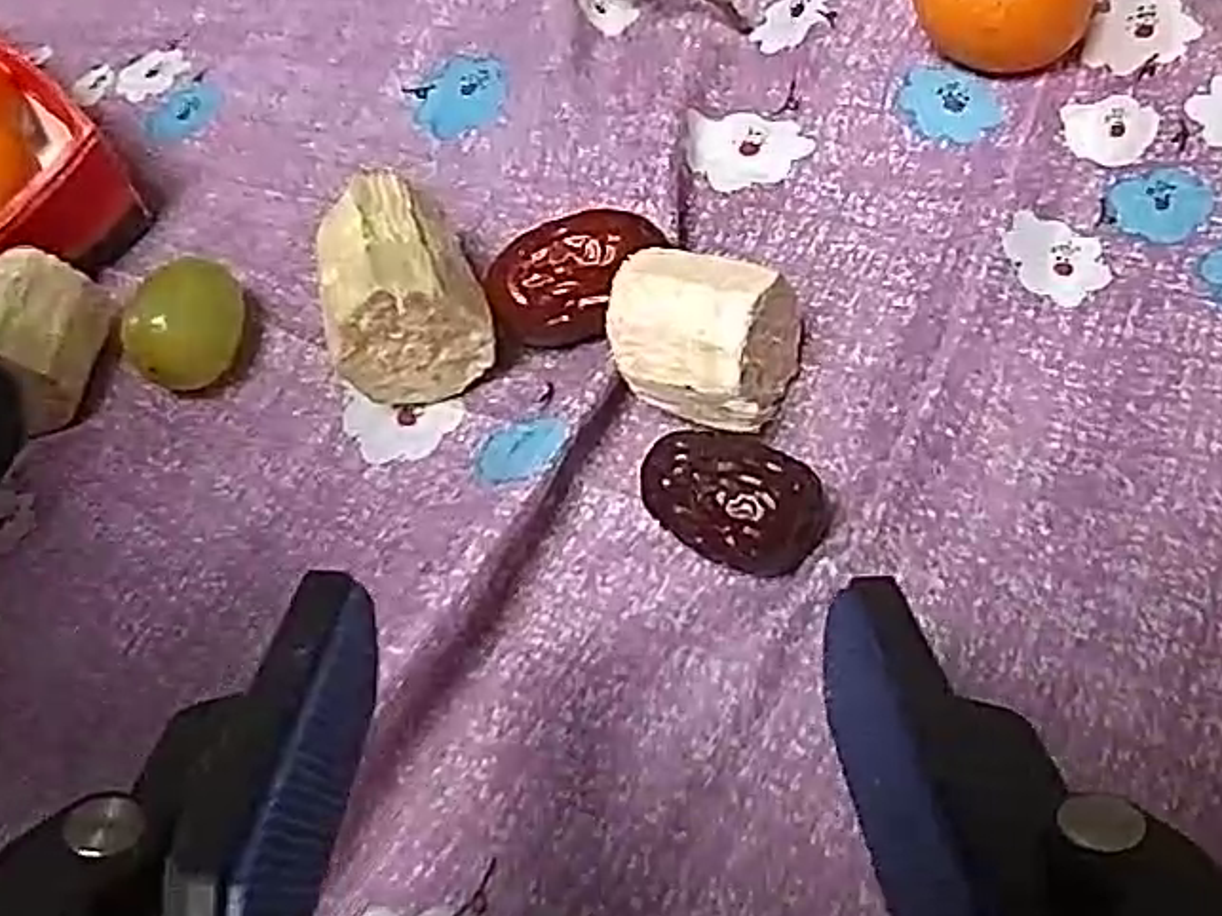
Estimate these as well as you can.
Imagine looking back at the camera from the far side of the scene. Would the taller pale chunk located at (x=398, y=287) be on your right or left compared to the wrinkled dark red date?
right
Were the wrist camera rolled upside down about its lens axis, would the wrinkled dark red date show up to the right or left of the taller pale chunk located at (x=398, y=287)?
left
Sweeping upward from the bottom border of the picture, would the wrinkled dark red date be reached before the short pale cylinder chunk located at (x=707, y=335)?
yes
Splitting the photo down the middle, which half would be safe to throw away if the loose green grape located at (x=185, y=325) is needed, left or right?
right
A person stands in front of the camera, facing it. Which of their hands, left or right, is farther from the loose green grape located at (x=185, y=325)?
left
